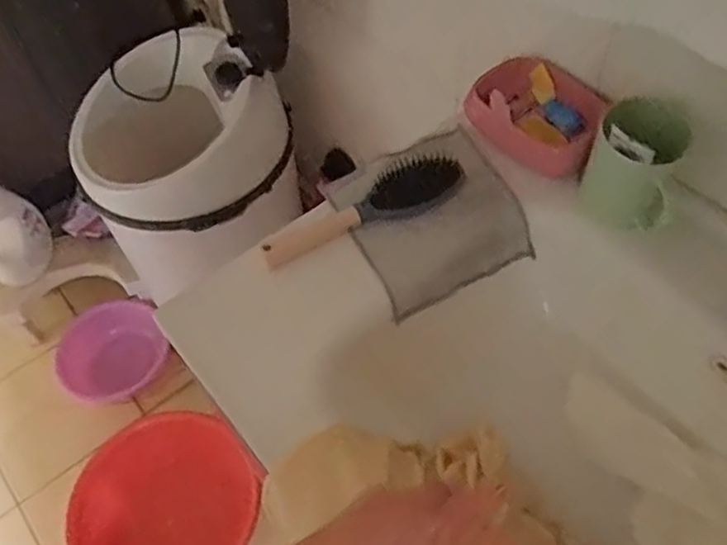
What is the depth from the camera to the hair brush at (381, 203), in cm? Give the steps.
Edge pixels: (261, 249), (462, 168)
True span across the view ≈ 22.7 cm
Span in pixels = √((462 − 261)² + (249 − 168)²) = 217 px
Focal length ≈ 650 px
Depth = focal length × true span / span in pixels = 650 × 22.7 / 217 = 68.0 cm
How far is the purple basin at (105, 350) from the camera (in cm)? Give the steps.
Edge pixels: (55, 350), (169, 350)
True span across the view ≈ 26.0 cm
Span in pixels = 169 − 55 = 114 px
Depth = focal length × true span / span in pixels = 650 × 26.0 / 114 = 148.2 cm
